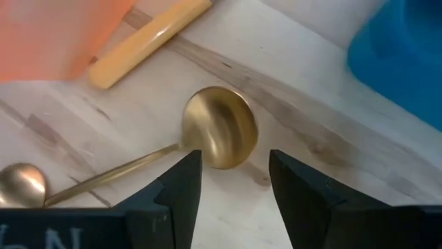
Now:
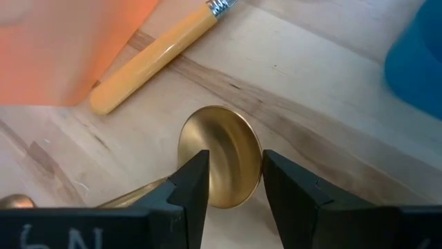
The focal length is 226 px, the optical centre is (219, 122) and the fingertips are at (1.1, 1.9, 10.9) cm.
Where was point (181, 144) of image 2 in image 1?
[186, 116]
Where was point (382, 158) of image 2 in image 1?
[342, 126]
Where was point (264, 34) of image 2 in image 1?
[251, 18]
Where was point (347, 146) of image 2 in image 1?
[316, 117]
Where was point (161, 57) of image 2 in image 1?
[158, 37]
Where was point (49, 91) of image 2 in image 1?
[48, 67]
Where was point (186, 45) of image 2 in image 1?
[182, 26]
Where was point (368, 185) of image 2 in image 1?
[329, 145]
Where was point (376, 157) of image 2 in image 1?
[338, 125]
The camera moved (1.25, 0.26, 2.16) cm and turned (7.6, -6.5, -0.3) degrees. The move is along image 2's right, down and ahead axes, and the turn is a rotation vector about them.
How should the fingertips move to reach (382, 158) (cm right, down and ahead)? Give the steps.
Match in image 1: (342, 126)
Lens distortion: small
Corrected for the turn = (342, 126) rotated by (-7.6, 6.5, 0.3) degrees = (379, 158)
Disparity in x = 379 − 382 = -3 px, too small to triangulate
Depth ≈ 10.1 cm
Right of the camera = (x − centre x) × depth / focal length = (382 − 219) × 10.1 / 226 = 7.3 cm
Down from the camera = (y − centre y) × depth / focal length = (158 − 122) × 10.1 / 226 = 1.6 cm
Offset = (right, down, depth) − fingertips = (7.3, 1.6, 10.1) − (1.1, 1.9, 10.9) = (6.2, -0.3, -0.8) cm
Between the fingers? no
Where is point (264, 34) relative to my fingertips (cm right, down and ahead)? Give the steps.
Match in image 1: (251, 18)
Lens distortion: small
Corrected for the turn = (251, 18) rotated by (-7.6, 6.5, 0.3) degrees = (276, 51)
Disparity in y = 51 − 34 = 17 px
Pixels from centre = 51 − 122 = -71 px
Depth = (focal length × move down − pixels from centre × move ahead) / disparity = (226 × 0.26 − (-71) × 2.16) / 17 = (58.76 − (-153.36)) / 17 = 212.12 / 17 = 12.5 cm
Right of the camera = (x − centre x) × depth / focal length = (264 − 219) × 12.5 / 226 = 2.5 cm
Down from the camera = (y − centre y) × depth / focal length = (34 − 122) × 12.5 / 226 = -4.9 cm
Offset = (right, down, depth) − fingertips = (2.5, -4.9, 12.5) − (1.1, 1.9, 10.9) = (1.4, -6.8, 1.6) cm
Between the fingers? no
